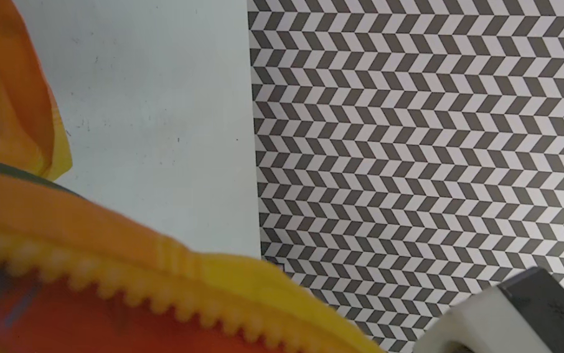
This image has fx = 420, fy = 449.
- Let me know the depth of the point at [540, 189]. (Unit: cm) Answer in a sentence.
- By my estimate, the point at [540, 189] is 53.1 cm from the camera.
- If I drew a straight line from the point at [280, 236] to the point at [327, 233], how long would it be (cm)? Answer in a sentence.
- The Euclidean distance from the point at [280, 236] to the point at [327, 233] measures 8.3 cm.
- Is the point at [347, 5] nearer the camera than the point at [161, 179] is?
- No
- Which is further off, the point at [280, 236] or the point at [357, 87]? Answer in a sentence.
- Of the two, the point at [280, 236] and the point at [357, 87], the farther is the point at [280, 236].
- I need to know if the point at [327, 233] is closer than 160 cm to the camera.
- Yes
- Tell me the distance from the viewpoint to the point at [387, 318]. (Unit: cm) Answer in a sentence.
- The point at [387, 318] is at a depth of 70.1 cm.
